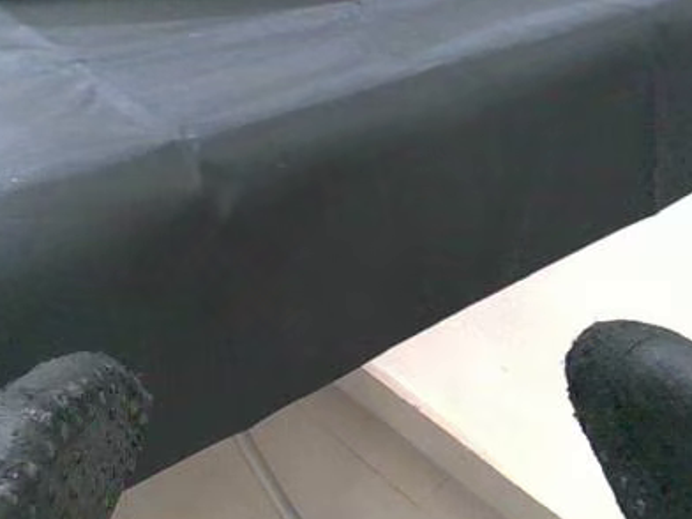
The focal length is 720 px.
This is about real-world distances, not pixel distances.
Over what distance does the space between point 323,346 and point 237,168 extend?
80 millimetres

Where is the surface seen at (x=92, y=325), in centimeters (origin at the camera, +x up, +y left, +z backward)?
(-1.9, 7.5, -20.6)

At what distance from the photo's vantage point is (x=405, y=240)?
285 mm

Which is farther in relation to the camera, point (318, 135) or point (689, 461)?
point (318, 135)

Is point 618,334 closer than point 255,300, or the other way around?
point 618,334

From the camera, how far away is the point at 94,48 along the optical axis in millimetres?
278

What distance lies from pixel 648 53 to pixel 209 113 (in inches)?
9.08

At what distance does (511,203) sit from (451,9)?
0.10m

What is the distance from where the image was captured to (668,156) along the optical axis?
39.3cm

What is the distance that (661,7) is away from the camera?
374 mm

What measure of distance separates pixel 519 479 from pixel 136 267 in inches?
32.44

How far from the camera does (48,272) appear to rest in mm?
194

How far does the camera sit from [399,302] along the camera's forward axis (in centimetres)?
29.4

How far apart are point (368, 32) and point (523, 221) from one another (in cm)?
10.8

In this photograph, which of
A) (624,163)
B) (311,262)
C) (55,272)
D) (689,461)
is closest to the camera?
(689,461)

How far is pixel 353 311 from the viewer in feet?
0.91

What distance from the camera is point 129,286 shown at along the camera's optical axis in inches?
8.29

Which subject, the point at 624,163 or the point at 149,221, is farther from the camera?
the point at 624,163

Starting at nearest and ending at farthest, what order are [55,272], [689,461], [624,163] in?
[689,461] < [55,272] < [624,163]

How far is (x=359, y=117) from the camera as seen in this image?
0.26m

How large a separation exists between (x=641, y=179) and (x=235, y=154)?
0.800ft

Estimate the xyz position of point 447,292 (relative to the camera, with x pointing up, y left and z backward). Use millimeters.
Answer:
(-14, -43, -312)

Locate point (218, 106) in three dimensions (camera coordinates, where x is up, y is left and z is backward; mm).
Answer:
(52, 44, -244)
